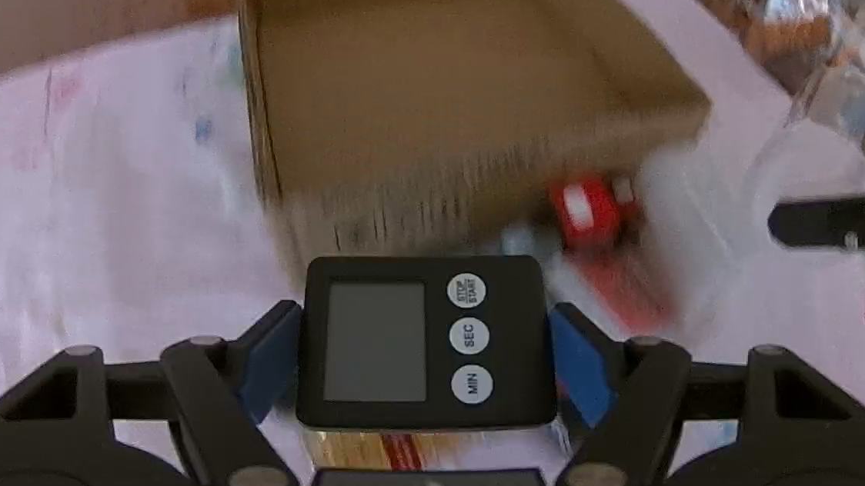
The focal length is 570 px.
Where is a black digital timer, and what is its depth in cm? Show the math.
Pixel: (419, 341)
Opposite edges: (299, 344), (550, 343)
Apparent span = √((550 − 299)² + (344 − 343)²) = 251 px
True span ≈ 5.9 cm
Depth = focal length × true span / apparent span = 570 × 5.9 / 251 = 13.4 cm
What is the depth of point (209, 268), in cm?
30.3
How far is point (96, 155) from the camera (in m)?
0.350
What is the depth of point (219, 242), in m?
0.316
